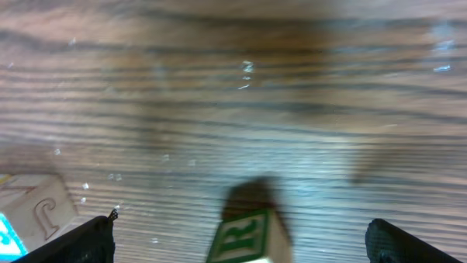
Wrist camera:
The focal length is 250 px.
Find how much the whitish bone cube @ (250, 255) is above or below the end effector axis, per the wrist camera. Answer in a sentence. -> The TCP, moving up or down in the tool frame to center on the whitish bone cube @ (250, 255), needs to go 0.5 inches down.
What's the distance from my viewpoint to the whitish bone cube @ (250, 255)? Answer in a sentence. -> Measured from the camera, the whitish bone cube @ (250, 255) is 3.9 inches away.
